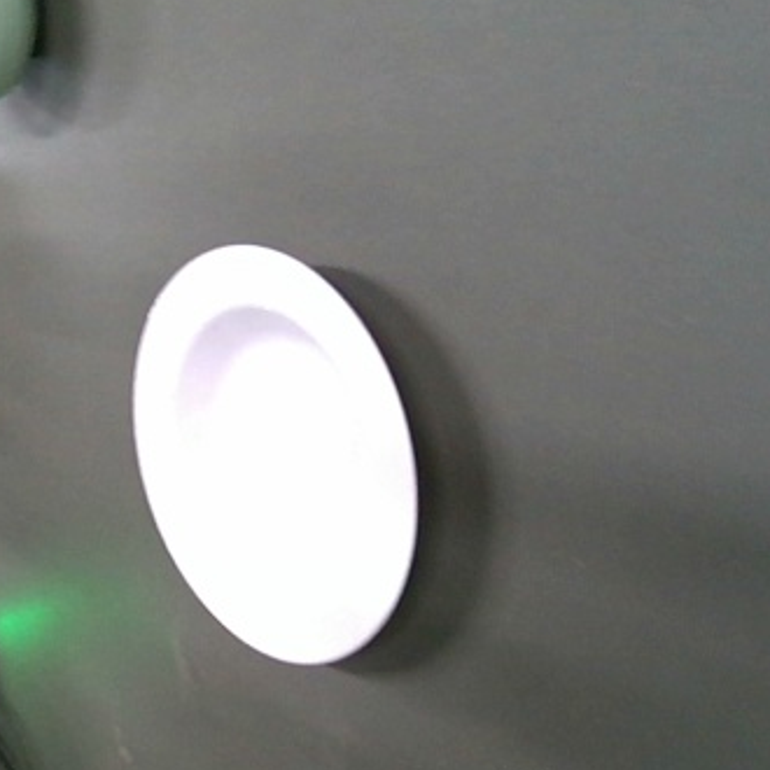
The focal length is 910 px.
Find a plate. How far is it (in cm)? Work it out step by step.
Location: (274, 453)
Opposite edges: (228, 248), (324, 664)
Apparent size = sqrt((324 - 228)^2 + (664 - 248)^2) = 427 px
Physical size: about 21.6 cm
Distance from the camera = focal length * physical size / apparent size = 910 * 21.6 / 427 = 46.0 cm
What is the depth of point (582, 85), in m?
0.330
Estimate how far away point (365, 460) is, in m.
0.431
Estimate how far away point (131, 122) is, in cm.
54.3
